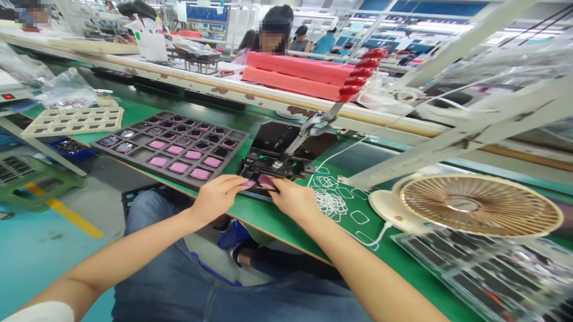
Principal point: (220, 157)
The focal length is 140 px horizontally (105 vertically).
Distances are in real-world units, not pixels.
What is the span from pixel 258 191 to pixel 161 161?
301 millimetres

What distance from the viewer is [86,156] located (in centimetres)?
125.3

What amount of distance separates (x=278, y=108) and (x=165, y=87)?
904 millimetres

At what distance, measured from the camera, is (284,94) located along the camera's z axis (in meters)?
0.370

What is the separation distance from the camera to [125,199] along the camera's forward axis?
3.070 ft

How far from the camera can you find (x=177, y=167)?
409 millimetres

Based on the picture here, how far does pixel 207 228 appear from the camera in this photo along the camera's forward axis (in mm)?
785

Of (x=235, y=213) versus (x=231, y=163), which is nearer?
(x=235, y=213)

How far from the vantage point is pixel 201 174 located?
0.396 meters

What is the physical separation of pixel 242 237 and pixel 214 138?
57.6cm

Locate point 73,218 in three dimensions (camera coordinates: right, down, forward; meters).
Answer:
(-0.962, 0.526, 0.928)

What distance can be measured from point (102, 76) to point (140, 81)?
438 mm

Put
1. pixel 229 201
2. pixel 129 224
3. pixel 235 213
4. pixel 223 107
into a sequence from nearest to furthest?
pixel 229 201 → pixel 235 213 → pixel 129 224 → pixel 223 107

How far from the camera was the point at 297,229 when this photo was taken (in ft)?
1.127

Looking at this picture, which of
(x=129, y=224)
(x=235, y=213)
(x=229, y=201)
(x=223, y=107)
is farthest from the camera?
(x=223, y=107)

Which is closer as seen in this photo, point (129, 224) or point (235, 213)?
point (235, 213)

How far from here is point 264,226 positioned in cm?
34.4

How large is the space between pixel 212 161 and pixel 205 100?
743 mm

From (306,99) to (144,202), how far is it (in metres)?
0.652

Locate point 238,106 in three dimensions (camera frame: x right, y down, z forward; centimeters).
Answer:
(11.4, -41.4, 86.0)

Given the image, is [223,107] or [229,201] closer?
[229,201]

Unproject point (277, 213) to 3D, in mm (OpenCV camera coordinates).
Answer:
(148, 190, 366)

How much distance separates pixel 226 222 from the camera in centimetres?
78.0
